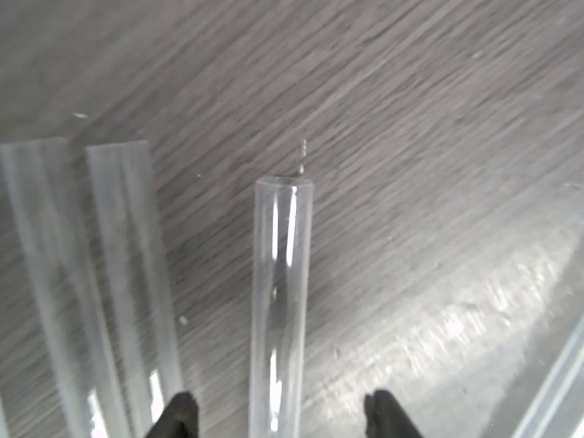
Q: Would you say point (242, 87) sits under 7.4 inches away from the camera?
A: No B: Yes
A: B: Yes
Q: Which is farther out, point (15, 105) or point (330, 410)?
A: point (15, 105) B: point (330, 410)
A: B: point (330, 410)
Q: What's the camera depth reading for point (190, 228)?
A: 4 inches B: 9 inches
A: A: 4 inches
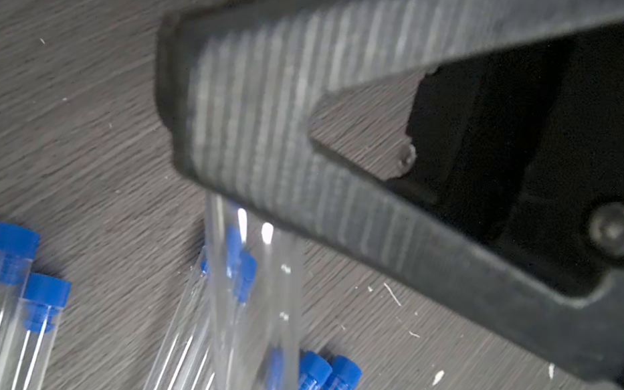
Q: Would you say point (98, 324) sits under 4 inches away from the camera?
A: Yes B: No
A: B: No
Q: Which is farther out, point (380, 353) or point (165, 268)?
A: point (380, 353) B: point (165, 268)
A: A: point (380, 353)
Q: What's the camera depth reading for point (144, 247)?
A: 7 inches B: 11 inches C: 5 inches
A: A: 7 inches
